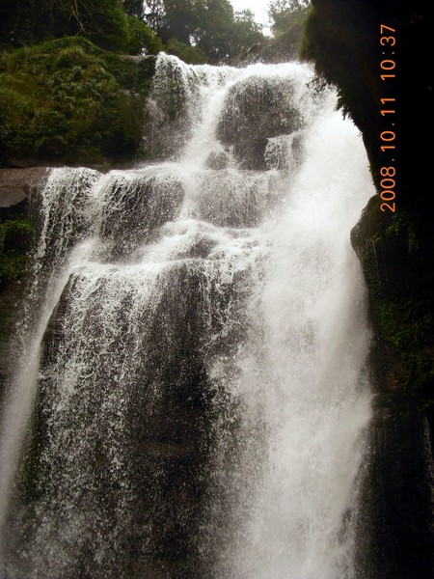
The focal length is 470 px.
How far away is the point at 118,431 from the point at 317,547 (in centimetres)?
314

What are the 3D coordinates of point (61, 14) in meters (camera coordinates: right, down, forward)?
(-5.91, -10.40, 17.83)

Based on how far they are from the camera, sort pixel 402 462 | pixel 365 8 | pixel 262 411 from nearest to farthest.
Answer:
pixel 365 8, pixel 402 462, pixel 262 411

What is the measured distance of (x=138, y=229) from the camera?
34.5ft

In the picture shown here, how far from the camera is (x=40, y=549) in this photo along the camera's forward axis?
685 cm

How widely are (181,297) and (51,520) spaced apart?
3808 mm

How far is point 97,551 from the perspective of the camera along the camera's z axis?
653 cm

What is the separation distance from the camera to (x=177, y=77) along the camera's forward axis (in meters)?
16.0

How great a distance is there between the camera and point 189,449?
22.0ft

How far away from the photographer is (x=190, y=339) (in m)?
7.26

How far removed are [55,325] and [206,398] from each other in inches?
113

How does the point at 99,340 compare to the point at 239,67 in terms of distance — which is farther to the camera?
the point at 239,67

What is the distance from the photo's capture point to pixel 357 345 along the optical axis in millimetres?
6648

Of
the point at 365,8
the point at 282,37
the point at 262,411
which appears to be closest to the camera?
the point at 365,8

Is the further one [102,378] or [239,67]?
[239,67]

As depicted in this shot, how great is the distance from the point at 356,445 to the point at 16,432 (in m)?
5.68

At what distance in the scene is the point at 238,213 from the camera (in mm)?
10773

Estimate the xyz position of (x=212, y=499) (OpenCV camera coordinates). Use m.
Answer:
(-0.06, 2.89, 6.47)

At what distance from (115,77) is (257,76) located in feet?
15.6

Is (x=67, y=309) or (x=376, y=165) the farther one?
(x=67, y=309)

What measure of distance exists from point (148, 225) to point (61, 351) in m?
3.92

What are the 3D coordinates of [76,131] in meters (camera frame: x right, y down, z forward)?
(-3.97, -4.46, 13.31)

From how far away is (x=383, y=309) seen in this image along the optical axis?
638cm
